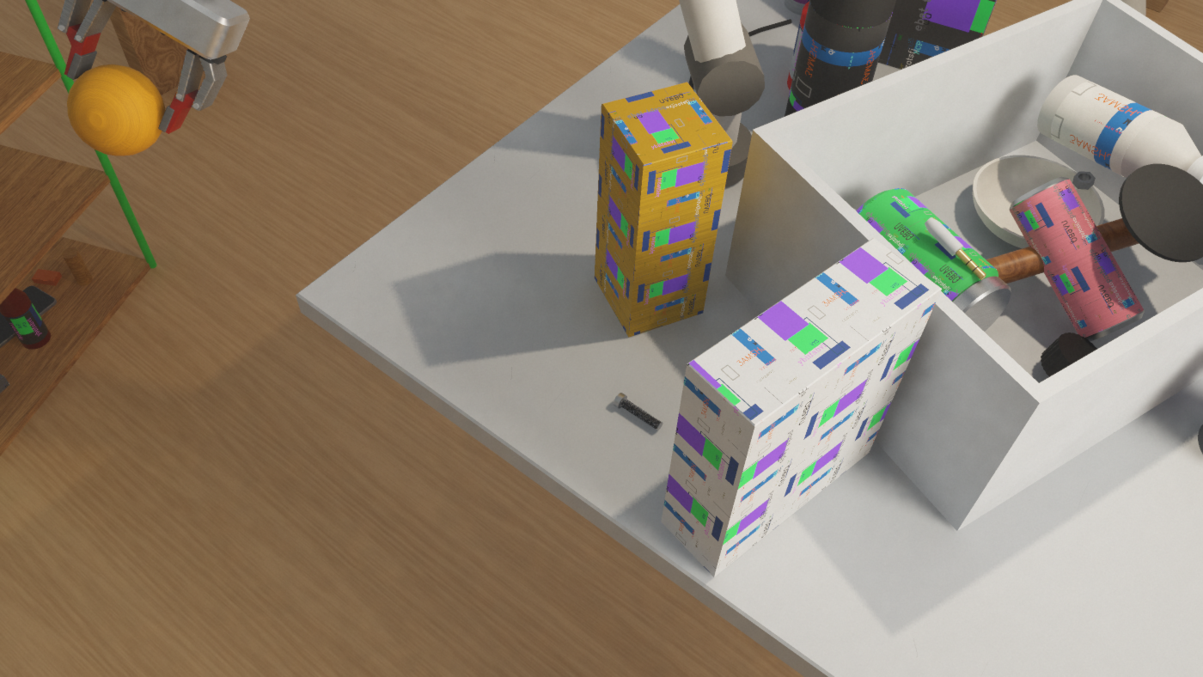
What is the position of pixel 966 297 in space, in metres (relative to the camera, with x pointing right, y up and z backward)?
(0.293, 0.033, -0.822)

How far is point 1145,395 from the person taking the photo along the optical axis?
802mm

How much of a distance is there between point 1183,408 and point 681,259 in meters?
0.439

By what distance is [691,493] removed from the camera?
70.3 centimetres

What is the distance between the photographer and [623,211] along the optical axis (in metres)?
0.795

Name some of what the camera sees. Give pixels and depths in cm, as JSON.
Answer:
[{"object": "bolt", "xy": [637, 411], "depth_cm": 82.2}, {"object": "coaster", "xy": [1164, 211], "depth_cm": 80.8}]

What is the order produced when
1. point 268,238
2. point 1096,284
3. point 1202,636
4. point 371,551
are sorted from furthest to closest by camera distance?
point 268,238
point 371,551
point 1096,284
point 1202,636

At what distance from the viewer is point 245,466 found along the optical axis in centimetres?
180.0

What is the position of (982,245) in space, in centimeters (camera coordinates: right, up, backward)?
(35.8, 8.8, -96.0)

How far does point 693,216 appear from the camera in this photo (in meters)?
0.792

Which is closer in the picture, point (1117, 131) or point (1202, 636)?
point (1202, 636)

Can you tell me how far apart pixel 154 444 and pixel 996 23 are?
228.8 cm

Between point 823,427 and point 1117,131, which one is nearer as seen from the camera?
point 823,427

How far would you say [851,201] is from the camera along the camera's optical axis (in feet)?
3.075

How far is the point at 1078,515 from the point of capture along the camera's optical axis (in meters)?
0.787

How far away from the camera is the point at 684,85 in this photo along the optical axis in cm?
78.4

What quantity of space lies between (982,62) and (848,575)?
1.517 ft

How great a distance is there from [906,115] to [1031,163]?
0.188 metres
